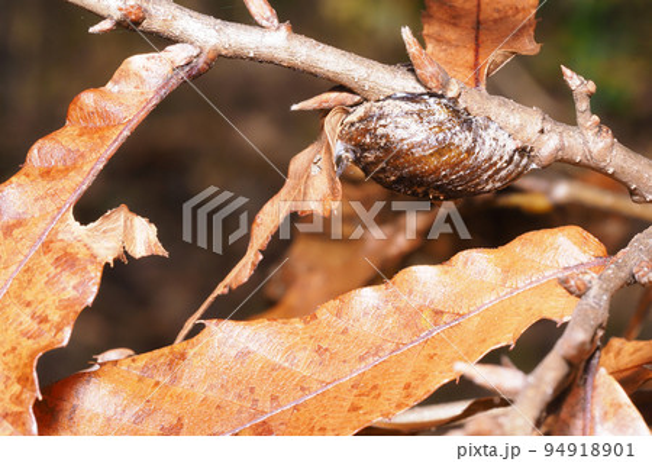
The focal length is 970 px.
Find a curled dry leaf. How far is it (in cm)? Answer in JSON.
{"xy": [331, 349], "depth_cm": 13.3}
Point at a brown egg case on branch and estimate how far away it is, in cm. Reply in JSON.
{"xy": [429, 148], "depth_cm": 13.2}
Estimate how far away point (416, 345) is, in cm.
13.3
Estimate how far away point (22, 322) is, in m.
0.123
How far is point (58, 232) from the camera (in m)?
0.129
